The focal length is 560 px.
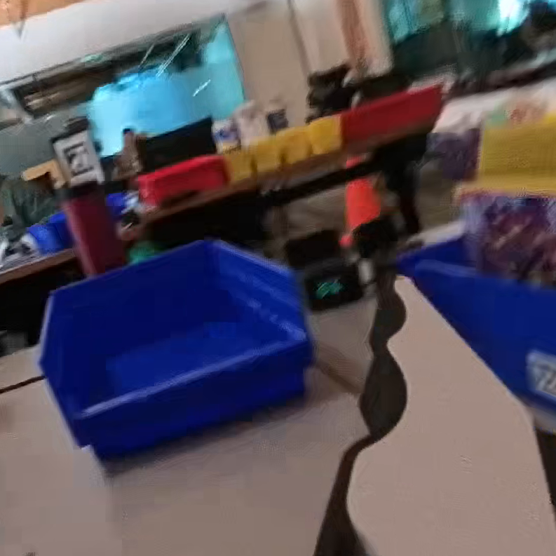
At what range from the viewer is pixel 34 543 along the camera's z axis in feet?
1.14

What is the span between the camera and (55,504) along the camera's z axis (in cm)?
38.9

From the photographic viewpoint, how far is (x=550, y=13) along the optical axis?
5.71m

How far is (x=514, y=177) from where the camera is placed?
1.454 feet

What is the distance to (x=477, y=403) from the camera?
97mm

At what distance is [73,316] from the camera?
0.66 m

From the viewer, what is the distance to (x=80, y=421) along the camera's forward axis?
404mm
